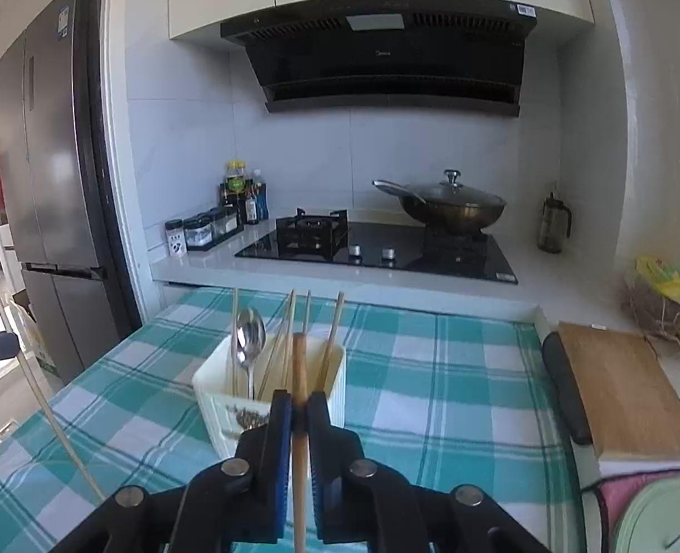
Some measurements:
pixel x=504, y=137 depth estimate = 105.7 cm
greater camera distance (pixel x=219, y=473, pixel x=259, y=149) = pixel x=259, y=149
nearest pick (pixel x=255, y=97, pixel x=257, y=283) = pixel x=257, y=283
